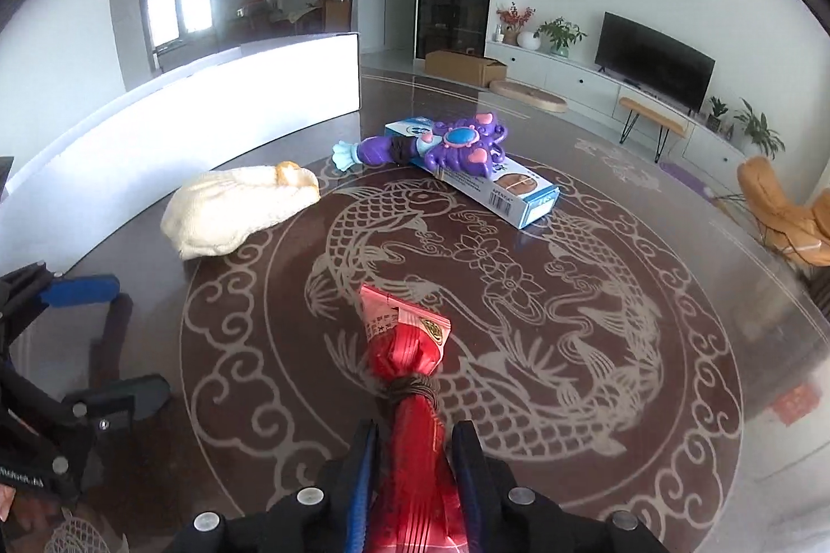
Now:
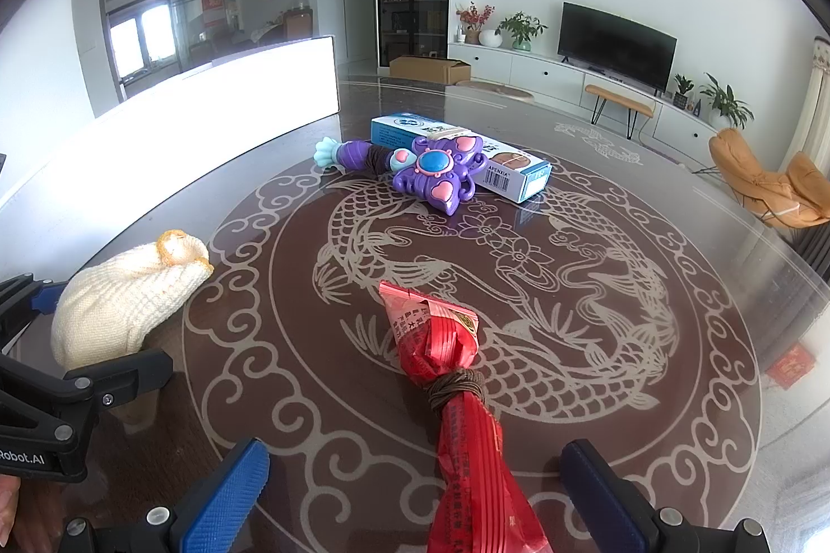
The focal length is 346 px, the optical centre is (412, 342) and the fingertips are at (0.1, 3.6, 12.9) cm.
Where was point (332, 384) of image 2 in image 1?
[308, 396]
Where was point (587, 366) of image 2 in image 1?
[556, 405]
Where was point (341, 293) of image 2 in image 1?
[329, 307]
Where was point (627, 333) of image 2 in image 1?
[606, 375]
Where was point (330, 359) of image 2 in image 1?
[310, 371]
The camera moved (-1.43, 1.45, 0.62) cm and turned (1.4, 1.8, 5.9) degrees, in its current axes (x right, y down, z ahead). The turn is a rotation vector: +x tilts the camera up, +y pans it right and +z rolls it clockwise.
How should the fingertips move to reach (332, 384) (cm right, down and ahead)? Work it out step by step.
In image 1: (308, 396)
Lens distortion: small
Without the rotation = (308, 396) rotated by (-1.4, -1.8, -5.9) degrees = (302, 416)
Disparity in y = 416 - 384 = 32 px
Pixels from centre = 416 - 342 = 74 px
Depth = (focal length × move down - pixels from centre × move ahead) / disparity = (346 × 1.45 - 74 × 0.62) / 32 = (501.7 - 45.88) / 32 = 455.82 / 32 = 14.2 cm
Right of the camera = (x - centre x) × depth / focal length = (332 - 412) × 14.2 / 346 = -3.3 cm
Down from the camera = (y - centre y) × depth / focal length = (384 - 342) × 14.2 / 346 = 1.7 cm
From the fingertips = (right, down, depth) - fingertips = (-3.3, 1.7, 14.2) - (0.1, 3.6, 12.9) = (-3.4, -1.9, 1.3) cm
Between the fingers? no
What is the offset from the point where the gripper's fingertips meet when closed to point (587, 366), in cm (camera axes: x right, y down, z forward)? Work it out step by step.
In image 1: (556, 405)
Lens distortion: too large to triangulate
Depth by eye ≈ 13.8 cm
Right of the camera ≈ 7.7 cm
Down from the camera ≈ 1.0 cm
From the fingertips = (right, down, depth) - fingertips = (7.7, 1.0, 13.8) - (0.1, 3.6, 12.9) = (7.6, -2.6, 0.9) cm
Between the fingers? no
